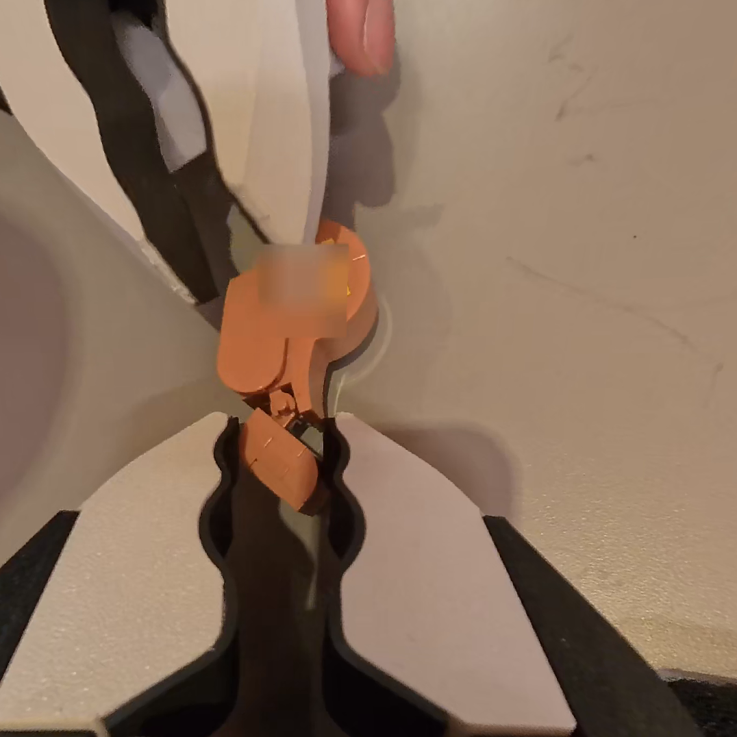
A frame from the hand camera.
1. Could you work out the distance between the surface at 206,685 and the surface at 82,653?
It's about 0.016 metres.
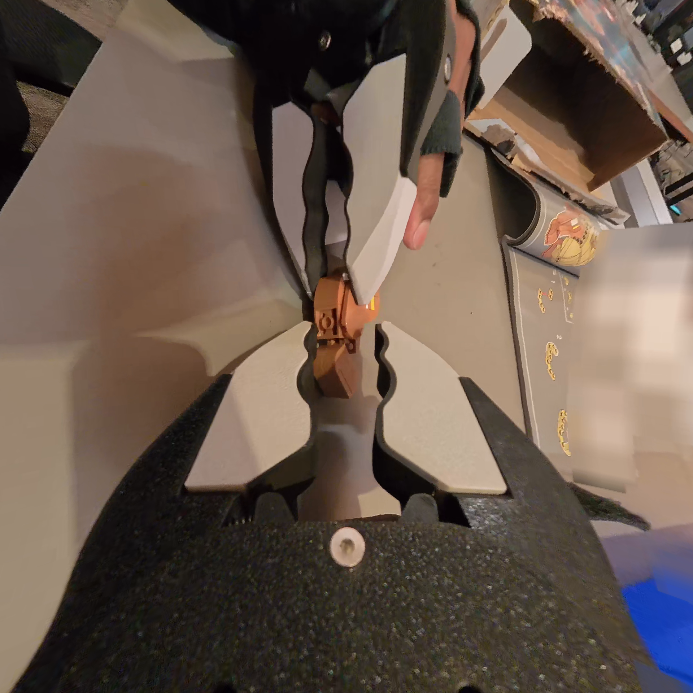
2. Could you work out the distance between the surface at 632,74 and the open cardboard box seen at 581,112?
It's about 0.081 metres.
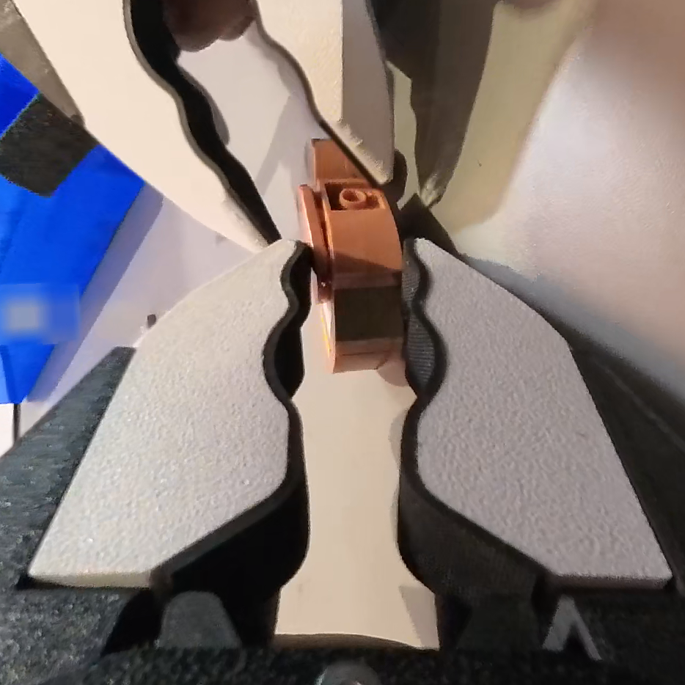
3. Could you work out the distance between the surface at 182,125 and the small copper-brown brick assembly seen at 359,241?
It's about 0.051 metres.
